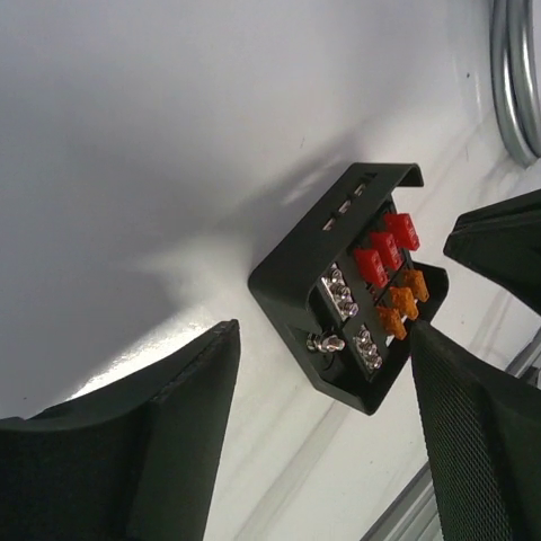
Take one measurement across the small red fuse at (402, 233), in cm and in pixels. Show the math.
Real size: about 1.8 cm
Edge pixels: (395, 214), (409, 250)
Apparent size = sqrt((409 - 395)^2 + (250 - 214)^2) = 39 px
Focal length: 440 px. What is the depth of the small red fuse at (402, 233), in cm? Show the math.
Depth = focal length * real size / apparent size = 440 * 1.8 / 39 = 20.3 cm
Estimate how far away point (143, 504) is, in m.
0.082
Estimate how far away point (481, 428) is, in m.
0.070
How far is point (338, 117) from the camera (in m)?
0.198
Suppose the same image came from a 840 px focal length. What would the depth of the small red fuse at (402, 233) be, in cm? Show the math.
Depth = focal length * real size / apparent size = 840 * 1.8 / 39 = 38.8 cm
